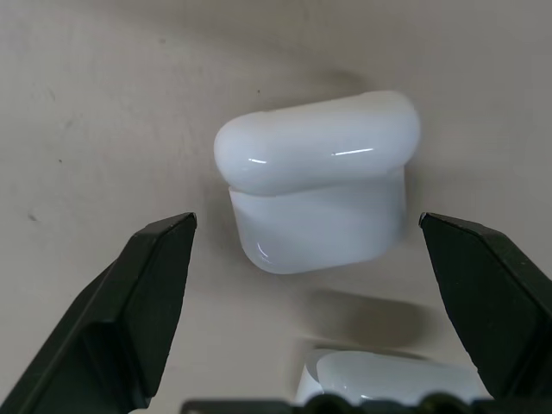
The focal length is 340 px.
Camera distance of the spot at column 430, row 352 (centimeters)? 11.7 centimetres
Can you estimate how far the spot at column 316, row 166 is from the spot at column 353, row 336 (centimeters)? 6.8 centimetres
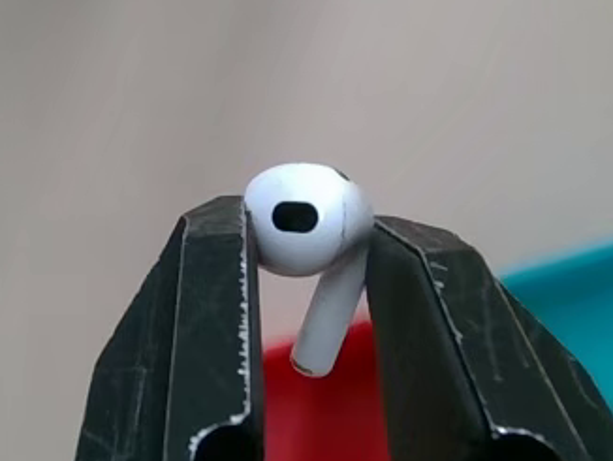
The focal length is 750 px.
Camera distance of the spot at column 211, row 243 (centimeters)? 7.9 centimetres
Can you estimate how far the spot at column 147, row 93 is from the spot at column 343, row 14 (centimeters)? 6.2 centimetres
